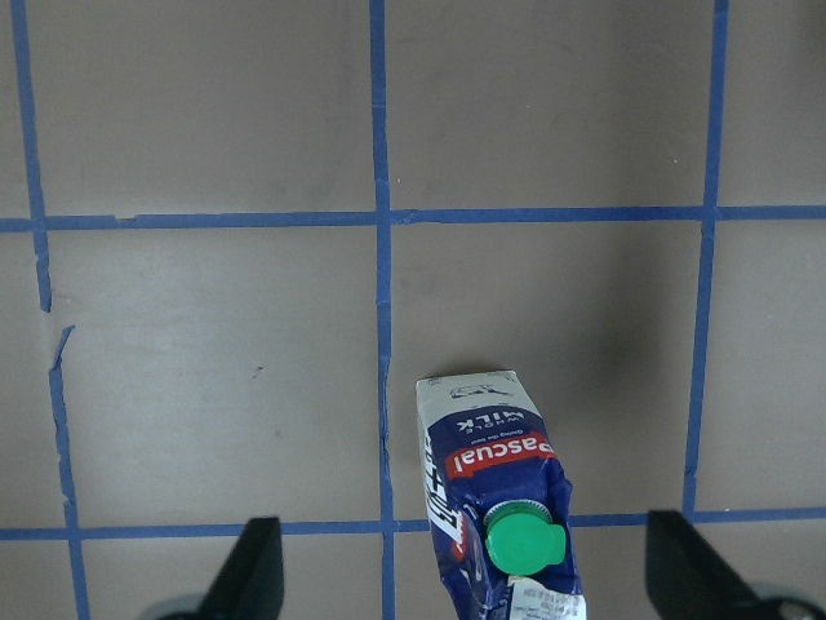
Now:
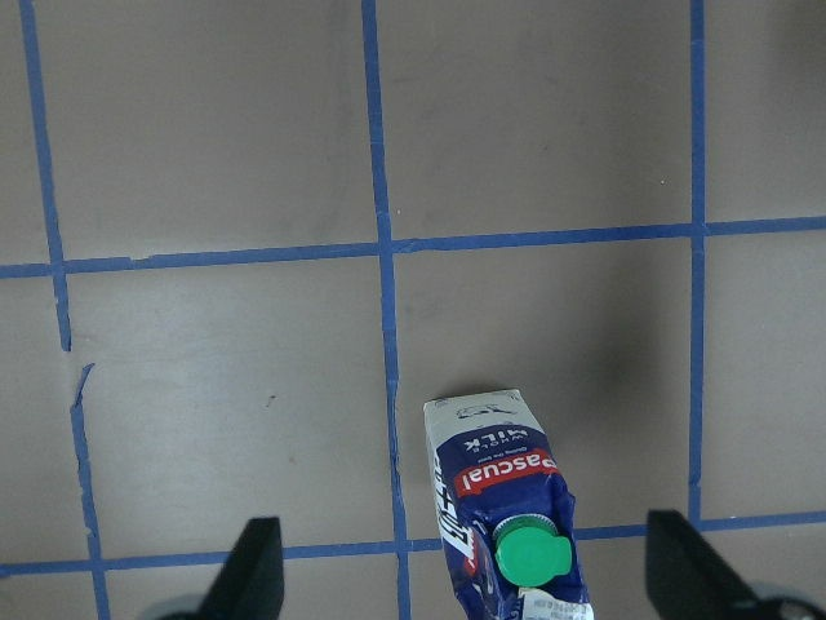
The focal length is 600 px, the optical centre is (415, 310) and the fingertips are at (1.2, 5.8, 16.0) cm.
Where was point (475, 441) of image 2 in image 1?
[469, 421]
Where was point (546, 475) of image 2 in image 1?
[542, 460]
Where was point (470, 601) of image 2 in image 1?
[457, 587]
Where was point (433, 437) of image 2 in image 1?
[424, 416]
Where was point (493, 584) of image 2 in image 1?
[482, 571]
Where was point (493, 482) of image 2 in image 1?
[486, 465]
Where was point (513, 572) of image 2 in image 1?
[503, 559]
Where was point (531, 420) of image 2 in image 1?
[527, 402]
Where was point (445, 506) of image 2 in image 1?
[435, 488]
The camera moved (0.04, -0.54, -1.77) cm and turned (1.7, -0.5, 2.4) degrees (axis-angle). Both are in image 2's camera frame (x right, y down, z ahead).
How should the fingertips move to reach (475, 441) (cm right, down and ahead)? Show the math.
In image 1: (469, 421)
Lens distortion: small
With the camera's turn undone = (469, 421) rotated by (-1.7, 0.5, -2.4) degrees = (480, 437)
Shift in x = 480 - 475 = 5 px, too small to triangulate
Depth ≈ 34.4 cm
Right of the camera = (x - centre x) · depth / focal length = (475 - 415) · 34.4 / 600 = 3.4 cm
Down from the camera = (y - centre y) · depth / focal length = (441 - 310) · 34.4 / 600 = 7.5 cm
From the fingertips = (right, down, depth) - fingertips = (3.4, 7.5, 34.4) - (1.2, 5.8, 16.0) = (2.2, 1.7, 18.4) cm
Would closing now pinch that exact spot? no
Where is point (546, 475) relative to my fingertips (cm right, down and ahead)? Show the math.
In image 1: (542, 460)
Lens distortion: small
With the camera's turn undone = (542, 460) rotated by (-1.7, 0.5, -2.4) degrees = (555, 474)
Shift in x = 555 - 546 = 9 px, too small to triangulate
Depth ≈ 29.7 cm
Right of the camera = (x - centre x) · depth / focal length = (546 - 415) · 29.7 / 600 = 6.5 cm
Down from the camera = (y - centre y) · depth / focal length = (475 - 310) · 29.7 / 600 = 8.2 cm
From the fingertips = (right, down, depth) - fingertips = (6.5, 8.2, 29.7) - (1.2, 5.8, 16.0) = (5.3, 2.4, 13.7) cm
Would closing now pinch that exact spot? no
